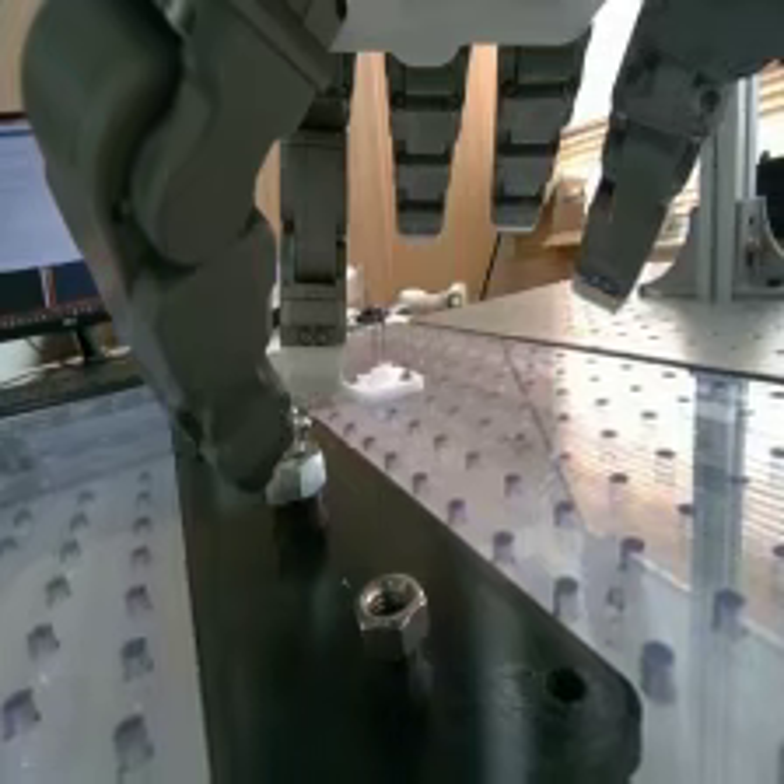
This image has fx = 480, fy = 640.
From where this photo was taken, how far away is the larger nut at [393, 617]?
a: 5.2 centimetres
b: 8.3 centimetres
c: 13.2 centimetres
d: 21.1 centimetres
b
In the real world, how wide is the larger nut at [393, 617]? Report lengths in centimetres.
1.2 centimetres
